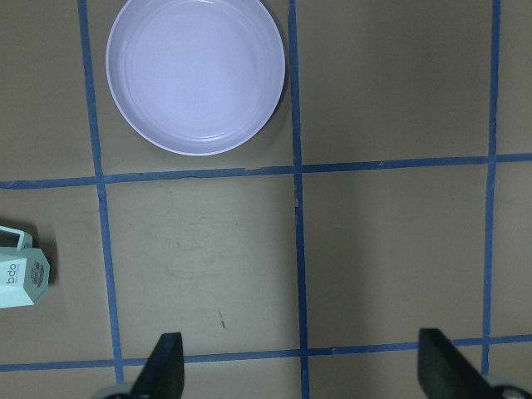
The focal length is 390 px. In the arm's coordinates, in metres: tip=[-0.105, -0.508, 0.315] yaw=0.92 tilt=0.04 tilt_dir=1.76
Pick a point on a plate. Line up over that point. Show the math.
Plate: at (194, 66)
Where the gripper would land: (272, 226)
Error right in the picture ~ -0.088 m
Error up in the picture ~ 0.192 m
Picture right, in the arm's axes = (cos(yaw), sin(yaw)) = (cos(0.92), sin(0.92)) = (0.606, 0.796)
Picture up, in the arm's axes = (-sin(yaw), cos(yaw)) = (-0.796, 0.606)
Move = error right * picture right + error up * picture up = -0.088 * (0.606, 0.796) + 0.192 * (-0.796, 0.606) = (-0.206, 0.046) m
Target = tip + move = (-0.105, -0.508) + (-0.206, 0.046) = (-0.311, -0.462) m
Length of the move = sqrt((-0.206)**2 + 0.046**2) = 0.211 m
Lined up before the move (within 0.02 m)? 0.211 >= 0.02, so no
